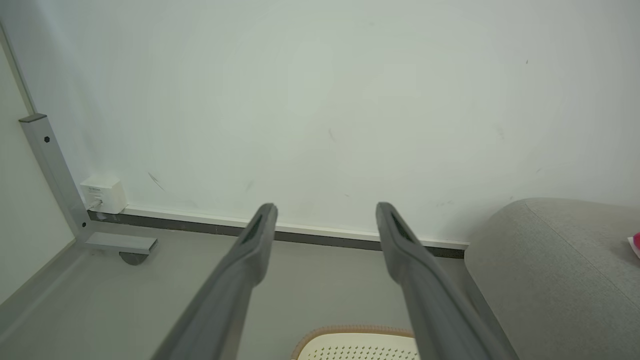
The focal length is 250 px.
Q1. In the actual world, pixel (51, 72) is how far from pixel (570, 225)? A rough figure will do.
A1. 118 cm

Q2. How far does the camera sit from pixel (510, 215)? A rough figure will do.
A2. 55 cm

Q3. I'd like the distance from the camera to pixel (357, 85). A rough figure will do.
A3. 56 cm

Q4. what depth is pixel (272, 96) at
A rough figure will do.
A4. 57 cm

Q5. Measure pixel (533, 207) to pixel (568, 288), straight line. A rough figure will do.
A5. 19 cm

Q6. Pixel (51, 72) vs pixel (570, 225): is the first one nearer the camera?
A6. no

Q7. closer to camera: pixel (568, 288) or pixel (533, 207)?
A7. pixel (568, 288)

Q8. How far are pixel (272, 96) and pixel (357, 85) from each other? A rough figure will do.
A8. 20 cm

